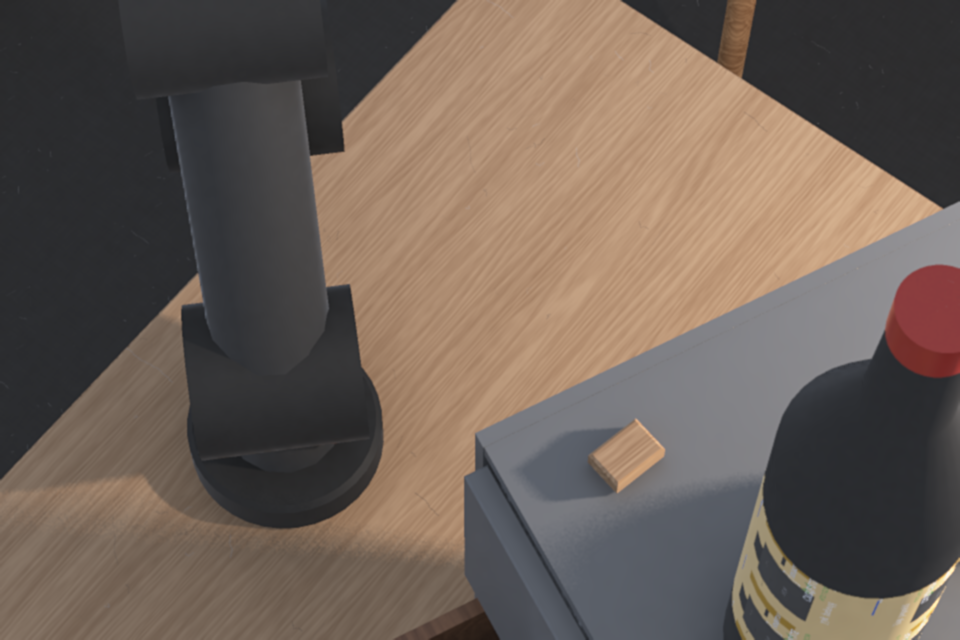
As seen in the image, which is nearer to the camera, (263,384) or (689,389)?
(689,389)

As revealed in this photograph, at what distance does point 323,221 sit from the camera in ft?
5.549

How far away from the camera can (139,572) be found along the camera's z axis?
61.89 inches

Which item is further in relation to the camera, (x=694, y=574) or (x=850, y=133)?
(x=850, y=133)

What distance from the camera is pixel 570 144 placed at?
1.720 meters

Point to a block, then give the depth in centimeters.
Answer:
(626,455), 101.0 centimeters

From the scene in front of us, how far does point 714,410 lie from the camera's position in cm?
103.0

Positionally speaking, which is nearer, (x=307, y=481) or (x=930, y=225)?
(x=930, y=225)

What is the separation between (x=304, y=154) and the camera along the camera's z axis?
1393 mm

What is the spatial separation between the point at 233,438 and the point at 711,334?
0.511 metres

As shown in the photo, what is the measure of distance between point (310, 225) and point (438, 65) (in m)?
0.362

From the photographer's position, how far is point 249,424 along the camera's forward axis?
147.5 centimetres

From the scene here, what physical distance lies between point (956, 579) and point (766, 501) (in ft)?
0.617

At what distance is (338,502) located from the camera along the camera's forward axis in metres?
1.571

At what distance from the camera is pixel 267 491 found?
1.560 meters

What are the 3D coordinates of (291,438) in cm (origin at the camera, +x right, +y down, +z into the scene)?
(-11.9, 7.5, 149.2)

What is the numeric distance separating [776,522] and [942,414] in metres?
0.101

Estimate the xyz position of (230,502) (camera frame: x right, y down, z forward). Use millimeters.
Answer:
(-165, 120, 1566)
